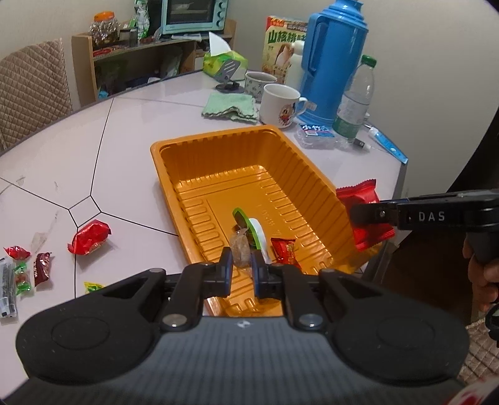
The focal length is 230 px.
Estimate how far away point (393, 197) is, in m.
0.43
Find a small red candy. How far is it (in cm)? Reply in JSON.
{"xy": [94, 234], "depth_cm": 24.2}
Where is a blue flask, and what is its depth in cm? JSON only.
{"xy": [336, 31], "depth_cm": 39.0}
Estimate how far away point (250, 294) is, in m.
0.25
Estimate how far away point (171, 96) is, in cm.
57.9
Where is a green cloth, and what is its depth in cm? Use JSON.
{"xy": [238, 107], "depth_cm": 50.2}
